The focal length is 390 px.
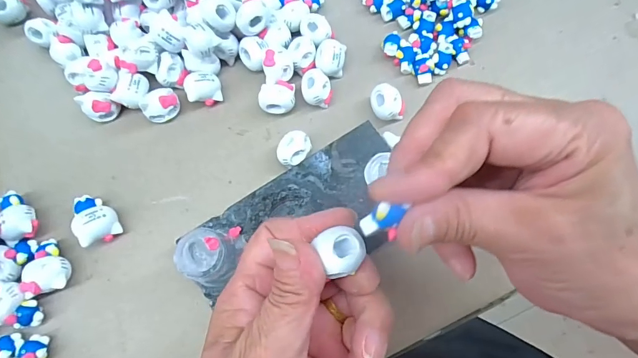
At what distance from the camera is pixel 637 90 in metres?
0.29

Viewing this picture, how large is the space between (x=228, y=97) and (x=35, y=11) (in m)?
0.19

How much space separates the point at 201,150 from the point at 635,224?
0.25m

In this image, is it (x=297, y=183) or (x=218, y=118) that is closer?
(x=297, y=183)

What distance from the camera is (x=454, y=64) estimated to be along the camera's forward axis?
11.71 inches

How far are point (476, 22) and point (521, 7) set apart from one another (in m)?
0.05

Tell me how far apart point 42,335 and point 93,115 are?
0.15 meters

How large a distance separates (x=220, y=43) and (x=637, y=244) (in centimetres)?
26.9

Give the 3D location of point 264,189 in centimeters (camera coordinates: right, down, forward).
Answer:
(-3.5, 0.7, 25.1)

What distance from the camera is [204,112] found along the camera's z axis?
29.3 cm

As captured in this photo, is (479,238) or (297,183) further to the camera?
(297,183)

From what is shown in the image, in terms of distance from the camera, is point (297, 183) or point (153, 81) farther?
point (153, 81)

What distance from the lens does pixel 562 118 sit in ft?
0.42

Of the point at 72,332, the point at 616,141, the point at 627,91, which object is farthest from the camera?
the point at 627,91

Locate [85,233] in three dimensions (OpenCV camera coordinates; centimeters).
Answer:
(-14.5, 3.4, 24.2)

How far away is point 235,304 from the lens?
0.17 m

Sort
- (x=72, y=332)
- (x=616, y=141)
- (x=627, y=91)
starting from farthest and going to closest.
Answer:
(x=627, y=91) → (x=72, y=332) → (x=616, y=141)

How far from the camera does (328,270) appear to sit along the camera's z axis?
0.16 meters

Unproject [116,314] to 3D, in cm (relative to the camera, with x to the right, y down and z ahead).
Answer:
(-12.6, 8.4, 24.3)

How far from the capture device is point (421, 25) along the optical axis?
0.30 m

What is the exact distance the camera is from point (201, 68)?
287 millimetres

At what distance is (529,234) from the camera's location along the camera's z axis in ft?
0.44

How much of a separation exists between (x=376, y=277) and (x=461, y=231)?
4.8cm
